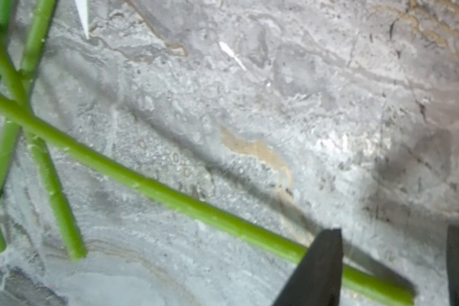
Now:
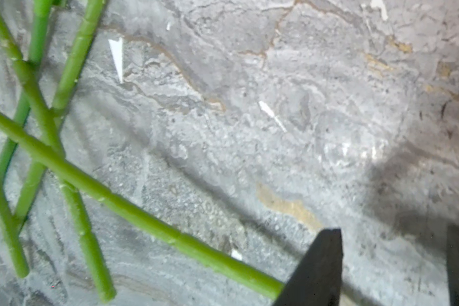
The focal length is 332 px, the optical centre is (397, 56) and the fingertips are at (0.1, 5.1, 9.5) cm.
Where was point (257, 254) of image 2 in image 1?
[224, 201]
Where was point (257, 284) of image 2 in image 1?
[226, 234]
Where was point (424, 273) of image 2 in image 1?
[381, 200]
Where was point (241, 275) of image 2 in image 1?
[213, 226]
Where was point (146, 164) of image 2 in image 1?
[114, 121]
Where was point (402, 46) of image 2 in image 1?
out of view
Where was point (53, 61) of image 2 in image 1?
[21, 23]
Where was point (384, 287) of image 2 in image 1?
[344, 220]
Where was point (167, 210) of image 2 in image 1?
[136, 166]
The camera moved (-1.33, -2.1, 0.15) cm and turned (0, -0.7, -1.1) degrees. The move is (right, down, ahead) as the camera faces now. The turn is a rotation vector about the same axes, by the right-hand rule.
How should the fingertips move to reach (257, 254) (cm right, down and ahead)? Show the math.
In image 1: (224, 201)
Lens distortion: small
Without the rotation = (224, 201) rotated by (0, 0.7, 1.1) degrees = (226, 197)
Parallax in y = 197 - 254 = -57 px
Pixels from centre = 197 - 56 = 141 px
Depth = (focal length × move down - pixels from centre × move ahead) / parallax = (332 × (-2.1) - 141 × 0.15) / (-57) = (-697.2 - 21.15) / (-57) = -718.35 / (-57) = 12.6 cm
Right of the camera ≈ -5.3 cm
Down from the camera ≈ 7.0 cm
Offset = (right, down, depth) - fingertips = (-5.3, 7.0, 12.6) - (0.1, 5.1, 9.5) = (-5.4, 1.9, 3.1) cm
Is that point where the fingertips would close? no
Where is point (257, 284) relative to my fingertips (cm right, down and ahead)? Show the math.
In image 1: (226, 234)
Lens distortion: small
Without the rotation = (226, 234) rotated by (0, 0.7, 1.1) degrees = (228, 230)
Parallax in y = 230 - 284 = -54 px
Pixels from centre = 230 - 56 = 174 px
Depth = (focal length × move down - pixels from centre × move ahead) / parallax = (332 × (-2.1) - 174 × 0.15) / (-54) = (-697.2 - 26.1) / (-54) = -723.3 / (-54) = 13.4 cm
Right of the camera ≈ -5.6 cm
Down from the camera ≈ 8.6 cm
Offset = (right, down, depth) - fingertips = (-5.6, 8.6, 13.4) - (0.1, 5.1, 9.5) = (-5.7, 3.5, 3.9) cm
Is that point where the fingertips would close? no
